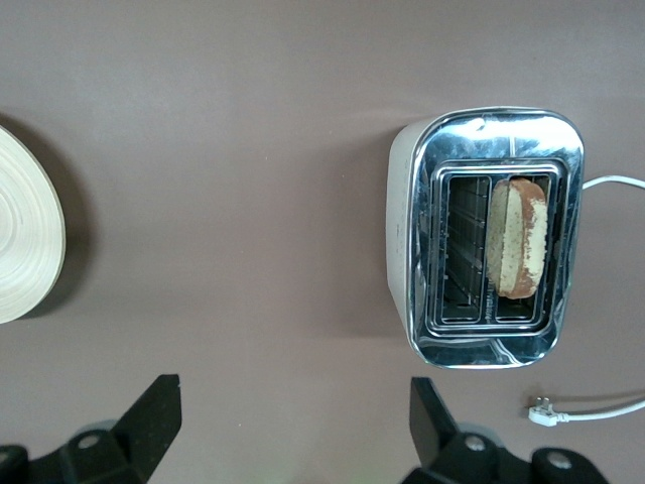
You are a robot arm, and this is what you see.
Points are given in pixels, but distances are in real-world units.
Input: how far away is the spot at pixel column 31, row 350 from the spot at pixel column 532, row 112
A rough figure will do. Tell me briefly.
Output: About 74 cm, straight-line.
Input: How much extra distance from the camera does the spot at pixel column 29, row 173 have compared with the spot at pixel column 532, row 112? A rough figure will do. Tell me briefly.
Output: The gap is 17 cm.
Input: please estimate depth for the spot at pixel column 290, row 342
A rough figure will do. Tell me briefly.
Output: Depth: 58 cm.
